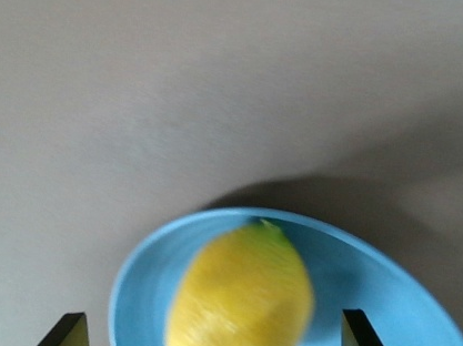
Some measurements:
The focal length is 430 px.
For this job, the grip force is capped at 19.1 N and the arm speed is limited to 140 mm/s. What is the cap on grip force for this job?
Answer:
The grip force is capped at 19.1 N.
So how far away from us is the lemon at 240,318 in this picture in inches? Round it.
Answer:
The lemon at 240,318 has a depth from the camera of 7 inches.
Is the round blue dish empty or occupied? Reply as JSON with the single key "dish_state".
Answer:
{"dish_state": "occupied"}
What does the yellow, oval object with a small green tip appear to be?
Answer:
a lemon
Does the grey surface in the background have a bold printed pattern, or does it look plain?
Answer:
The grey surface looks plain, with no bold printed pattern.
